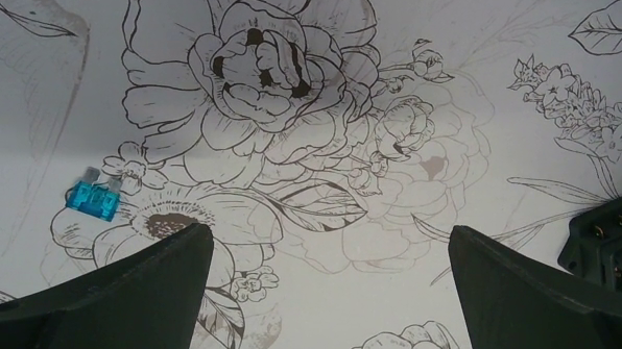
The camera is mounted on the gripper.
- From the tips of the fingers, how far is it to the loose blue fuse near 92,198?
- 0.102 meters
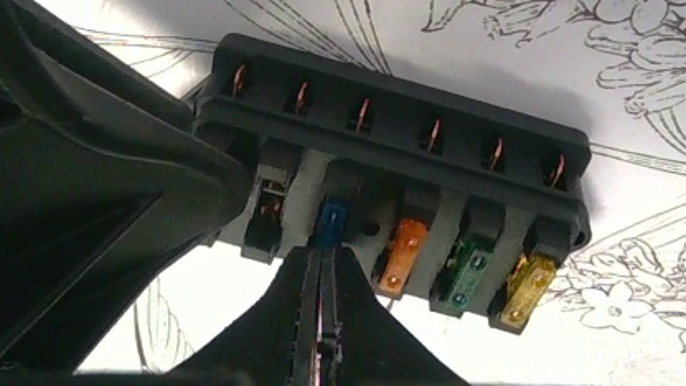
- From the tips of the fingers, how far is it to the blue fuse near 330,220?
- 0.012 meters
